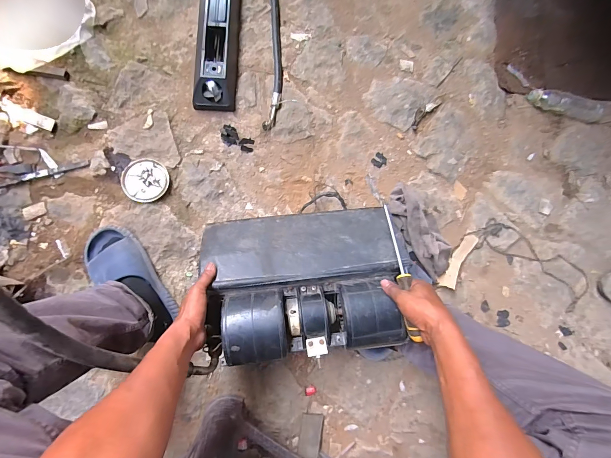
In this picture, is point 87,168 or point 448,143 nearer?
point 87,168

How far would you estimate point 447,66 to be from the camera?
2.863 ft

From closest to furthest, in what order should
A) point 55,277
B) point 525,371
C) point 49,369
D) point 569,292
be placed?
point 49,369 → point 525,371 → point 55,277 → point 569,292

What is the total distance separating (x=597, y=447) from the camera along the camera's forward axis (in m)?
0.320

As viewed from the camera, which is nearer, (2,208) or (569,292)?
(2,208)

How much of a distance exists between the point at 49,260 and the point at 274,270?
1.754 feet

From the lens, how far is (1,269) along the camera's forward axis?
690 mm

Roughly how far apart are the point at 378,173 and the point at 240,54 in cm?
48.0

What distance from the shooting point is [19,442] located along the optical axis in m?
0.278

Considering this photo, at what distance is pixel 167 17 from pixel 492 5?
90.7cm

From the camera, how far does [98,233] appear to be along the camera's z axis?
693 mm

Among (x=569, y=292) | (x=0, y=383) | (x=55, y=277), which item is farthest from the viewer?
(x=569, y=292)

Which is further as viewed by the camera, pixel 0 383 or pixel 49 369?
pixel 49 369

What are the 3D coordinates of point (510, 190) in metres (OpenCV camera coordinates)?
(0.554, -0.103, 0.849)

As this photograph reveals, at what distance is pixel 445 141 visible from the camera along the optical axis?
83.1 centimetres

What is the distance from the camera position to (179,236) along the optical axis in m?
0.731

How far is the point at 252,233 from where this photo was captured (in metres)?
0.628

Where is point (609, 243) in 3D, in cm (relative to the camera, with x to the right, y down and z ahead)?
(82.7, 4.0, 85.5)

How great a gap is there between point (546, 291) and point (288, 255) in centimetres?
71.1

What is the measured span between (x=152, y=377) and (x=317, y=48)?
84.3 cm

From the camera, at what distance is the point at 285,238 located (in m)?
0.620

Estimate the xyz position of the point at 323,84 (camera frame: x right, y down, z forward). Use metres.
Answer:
(0.047, -0.387, 0.840)

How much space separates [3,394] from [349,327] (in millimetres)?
425
